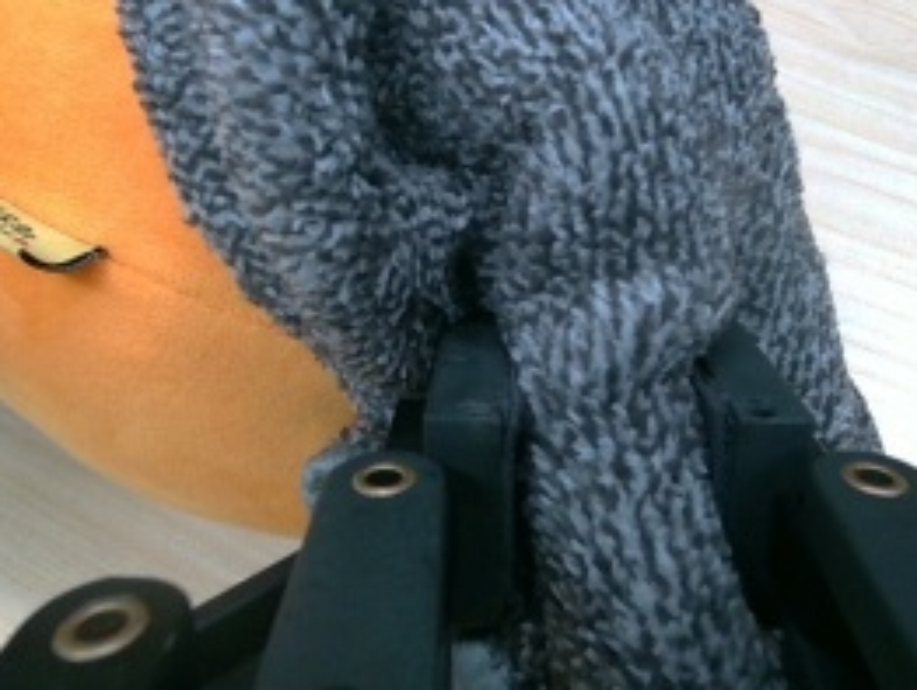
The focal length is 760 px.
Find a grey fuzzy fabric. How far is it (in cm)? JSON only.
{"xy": [460, 75], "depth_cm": 7.9}
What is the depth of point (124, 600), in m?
0.06
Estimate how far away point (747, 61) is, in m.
0.09
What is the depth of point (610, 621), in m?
0.07
